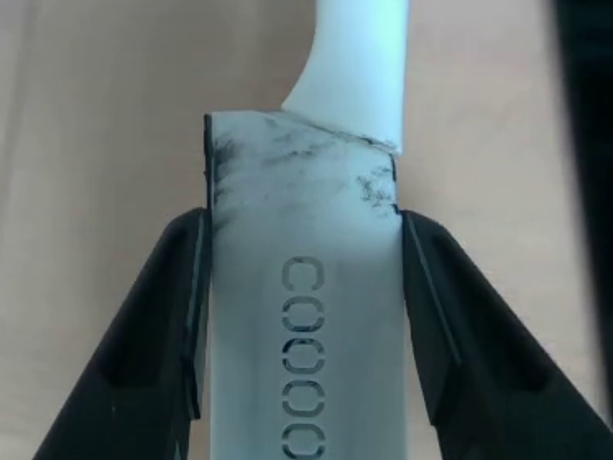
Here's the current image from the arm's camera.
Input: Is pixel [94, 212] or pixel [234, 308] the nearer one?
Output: pixel [234, 308]
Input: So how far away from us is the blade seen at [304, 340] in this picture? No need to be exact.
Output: approx. 122 mm
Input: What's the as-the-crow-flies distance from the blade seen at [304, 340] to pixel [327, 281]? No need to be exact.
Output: approx. 14 mm
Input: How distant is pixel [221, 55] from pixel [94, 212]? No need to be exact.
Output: approx. 82 mm
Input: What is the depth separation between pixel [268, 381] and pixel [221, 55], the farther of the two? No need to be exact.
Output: approx. 99 mm
